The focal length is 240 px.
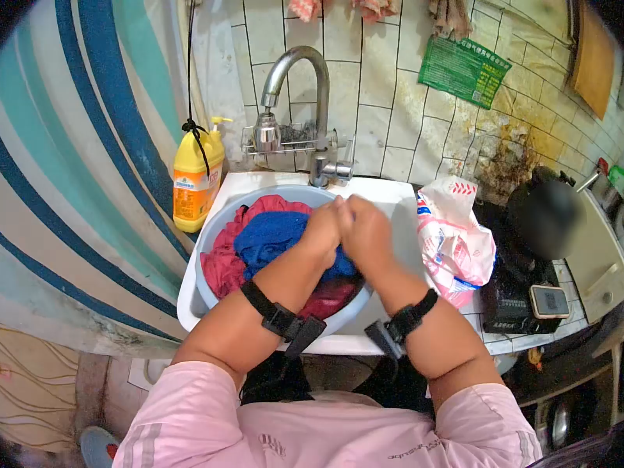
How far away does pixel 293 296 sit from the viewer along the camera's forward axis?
0.308 meters

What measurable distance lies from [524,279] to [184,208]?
2.543 feet

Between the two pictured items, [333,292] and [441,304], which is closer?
[441,304]

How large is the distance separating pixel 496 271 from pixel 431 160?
31.5 cm

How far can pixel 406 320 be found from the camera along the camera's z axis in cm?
30.5

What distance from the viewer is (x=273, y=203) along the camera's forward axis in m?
0.498

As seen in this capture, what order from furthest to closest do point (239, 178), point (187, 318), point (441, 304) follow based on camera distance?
point (239, 178) > point (187, 318) > point (441, 304)

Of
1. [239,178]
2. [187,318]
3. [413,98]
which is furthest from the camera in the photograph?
[239,178]

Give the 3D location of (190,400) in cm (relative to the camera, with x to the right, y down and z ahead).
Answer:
(-11.8, 15.9, 16.8)

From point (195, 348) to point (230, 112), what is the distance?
0.503m

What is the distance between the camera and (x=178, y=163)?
40.2cm

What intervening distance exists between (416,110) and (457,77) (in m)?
0.133

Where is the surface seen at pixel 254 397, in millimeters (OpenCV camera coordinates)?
(-136, 384, 458)

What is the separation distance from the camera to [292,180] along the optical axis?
1.912 feet

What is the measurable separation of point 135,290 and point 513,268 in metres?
0.818

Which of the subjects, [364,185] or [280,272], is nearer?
[280,272]

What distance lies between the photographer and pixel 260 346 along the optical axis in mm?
278

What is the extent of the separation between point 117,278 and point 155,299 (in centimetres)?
10.3

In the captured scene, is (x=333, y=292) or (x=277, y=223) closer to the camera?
(x=333, y=292)

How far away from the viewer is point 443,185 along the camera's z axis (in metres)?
0.396

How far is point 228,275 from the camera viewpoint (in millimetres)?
393

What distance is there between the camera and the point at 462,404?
0.638 ft

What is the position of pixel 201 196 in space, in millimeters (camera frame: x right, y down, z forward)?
(-231, -80, 465)
